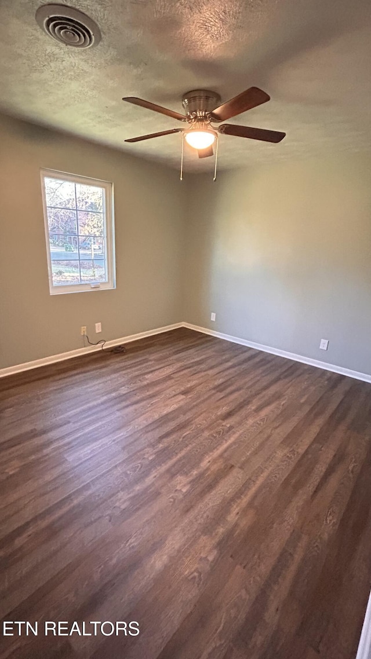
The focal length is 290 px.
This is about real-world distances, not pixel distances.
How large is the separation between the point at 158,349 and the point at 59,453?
2098 millimetres

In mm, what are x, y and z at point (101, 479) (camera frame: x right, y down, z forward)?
(-522, 932, 1821)

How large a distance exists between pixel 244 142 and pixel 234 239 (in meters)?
1.41

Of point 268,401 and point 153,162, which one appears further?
point 153,162

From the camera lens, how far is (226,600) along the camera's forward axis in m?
1.24

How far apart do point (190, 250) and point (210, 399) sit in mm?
2709

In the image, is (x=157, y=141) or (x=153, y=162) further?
(x=153, y=162)

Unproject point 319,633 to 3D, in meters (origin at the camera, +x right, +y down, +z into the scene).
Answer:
(0.53, 1.19, 1.15)

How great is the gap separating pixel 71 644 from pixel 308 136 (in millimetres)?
3620

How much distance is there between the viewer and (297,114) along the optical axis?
86.8 inches

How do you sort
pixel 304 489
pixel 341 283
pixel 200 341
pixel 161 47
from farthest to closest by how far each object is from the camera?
pixel 200 341, pixel 341 283, pixel 304 489, pixel 161 47

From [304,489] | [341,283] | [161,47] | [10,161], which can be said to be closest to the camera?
[161,47]

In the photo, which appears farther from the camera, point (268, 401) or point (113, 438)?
point (268, 401)

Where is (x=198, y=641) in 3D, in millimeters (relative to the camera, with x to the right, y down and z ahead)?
(49, 1183, 1112)

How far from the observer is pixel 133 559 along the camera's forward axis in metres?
1.38

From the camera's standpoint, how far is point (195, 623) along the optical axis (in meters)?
1.16

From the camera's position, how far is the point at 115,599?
1231 millimetres

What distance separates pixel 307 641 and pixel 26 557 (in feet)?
4.05

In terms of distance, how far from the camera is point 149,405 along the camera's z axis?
8.68 feet

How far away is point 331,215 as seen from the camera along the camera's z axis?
10.8ft

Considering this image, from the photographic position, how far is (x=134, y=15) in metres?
1.33

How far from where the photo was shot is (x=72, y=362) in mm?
3469

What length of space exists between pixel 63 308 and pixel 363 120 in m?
3.29
